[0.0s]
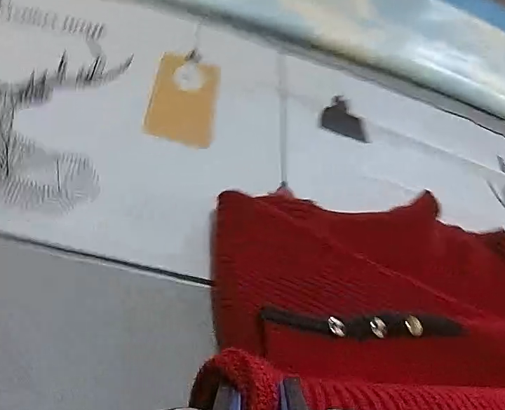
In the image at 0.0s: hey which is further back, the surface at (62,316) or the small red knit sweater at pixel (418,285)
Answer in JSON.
{"value": "small red knit sweater at pixel (418,285)"}
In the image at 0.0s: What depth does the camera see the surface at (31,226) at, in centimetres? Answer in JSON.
{"value_cm": 34.3}
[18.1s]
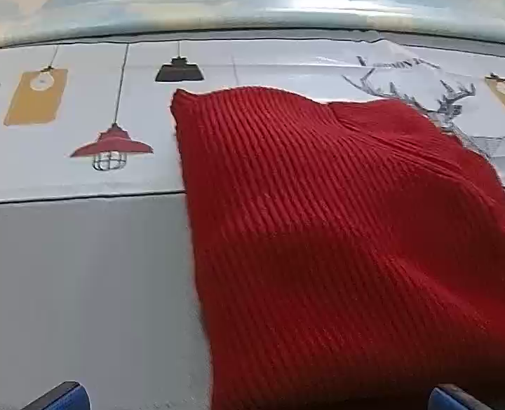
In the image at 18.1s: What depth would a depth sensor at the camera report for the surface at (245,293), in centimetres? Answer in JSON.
{"value_cm": 28.9}
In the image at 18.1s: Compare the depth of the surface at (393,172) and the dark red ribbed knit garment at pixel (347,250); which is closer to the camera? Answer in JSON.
{"value": "dark red ribbed knit garment at pixel (347,250)"}
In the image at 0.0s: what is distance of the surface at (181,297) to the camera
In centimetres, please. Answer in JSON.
{"value_cm": 35.4}
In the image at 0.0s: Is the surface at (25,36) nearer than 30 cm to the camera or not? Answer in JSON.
{"value": false}
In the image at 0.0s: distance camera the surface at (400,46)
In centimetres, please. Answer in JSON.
{"value_cm": 68.2}
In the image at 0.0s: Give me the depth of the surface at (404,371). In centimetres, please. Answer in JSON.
{"value_cm": 35.3}
